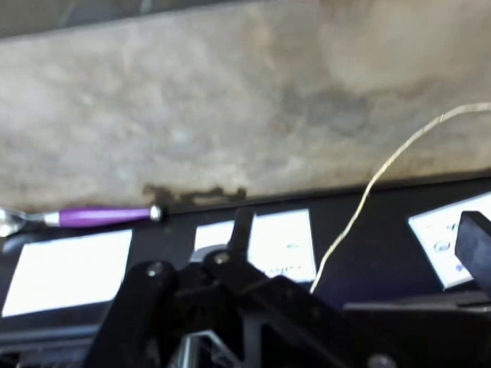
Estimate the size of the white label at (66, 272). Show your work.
Real size: about 9.6 cm
Edges: (11, 281), (126, 264)
Size in pixels = sqrt((126 - 11)^2 + (281 - 264)^2) = 116 px
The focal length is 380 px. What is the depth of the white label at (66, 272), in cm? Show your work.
Distance from the camera = focal length * real size / size in pixels = 380 * 9.6 / 116 = 31.4 cm
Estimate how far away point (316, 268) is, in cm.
27.1
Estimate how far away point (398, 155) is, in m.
0.282
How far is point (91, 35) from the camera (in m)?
0.196
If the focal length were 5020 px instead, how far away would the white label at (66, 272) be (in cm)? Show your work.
Distance from the camera = focal length * real size / size in pixels = 5020 * 9.6 / 116 = 415.4 cm
